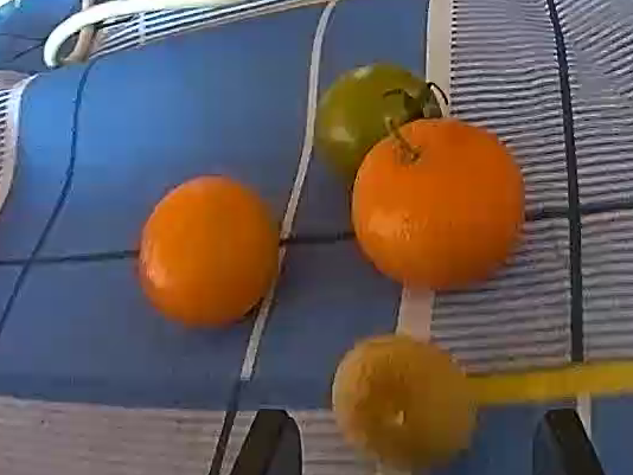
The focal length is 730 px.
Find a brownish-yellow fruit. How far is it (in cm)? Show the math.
Pixel: (404, 399)
Endpoints: (333, 379), (476, 427)
Size in pixels = √((476 - 333)² + (427 - 379)²) = 151 px
True size ≈ 2.9 cm
Depth = focal length · true size / size in pixels = 730 · 2.9 / 151 = 14.0 cm
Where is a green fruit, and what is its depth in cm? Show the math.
Pixel: (369, 115)
Endpoints: (319, 155), (415, 74)
Size in pixels = √((415 - 319)² + (155 - 74)²) = 126 px
True size ≈ 3.3 cm
Depth = focal length · true size / size in pixels = 730 · 3.3 / 126 = 19.1 cm
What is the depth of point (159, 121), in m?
0.238
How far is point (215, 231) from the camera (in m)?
0.168
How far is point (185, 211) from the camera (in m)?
0.170
